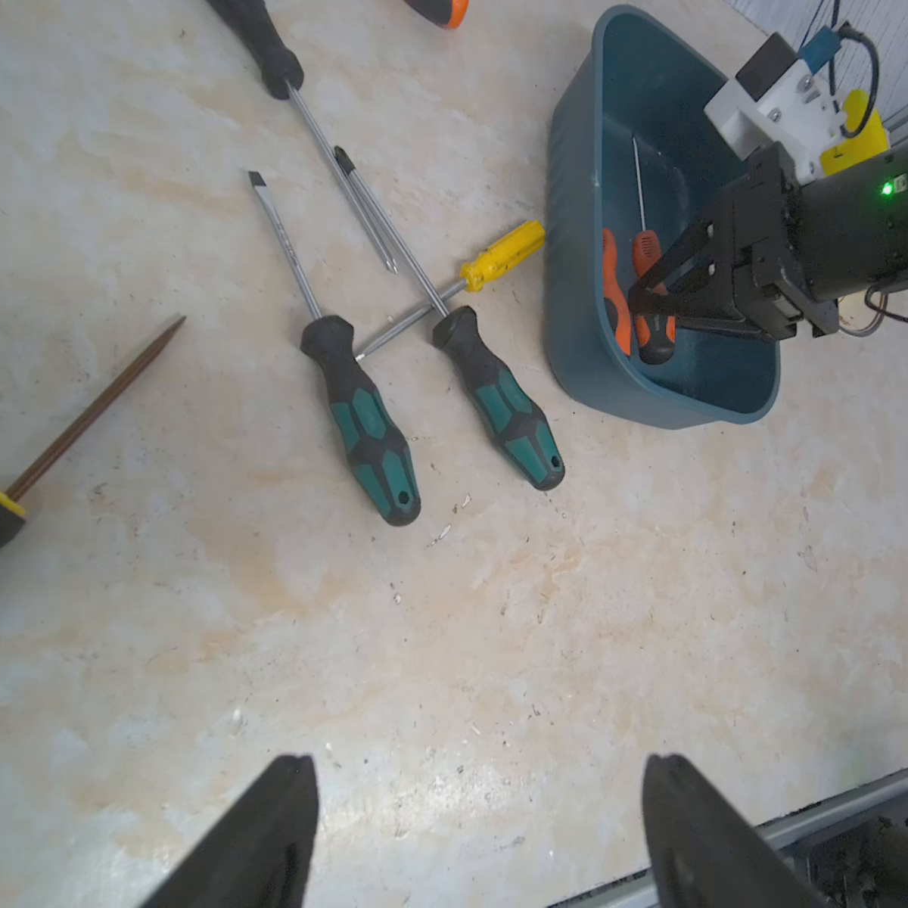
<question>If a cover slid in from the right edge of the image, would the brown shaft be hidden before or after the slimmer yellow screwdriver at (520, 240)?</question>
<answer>after</answer>
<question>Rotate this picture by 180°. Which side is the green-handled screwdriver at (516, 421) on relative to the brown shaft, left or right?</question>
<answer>left</answer>
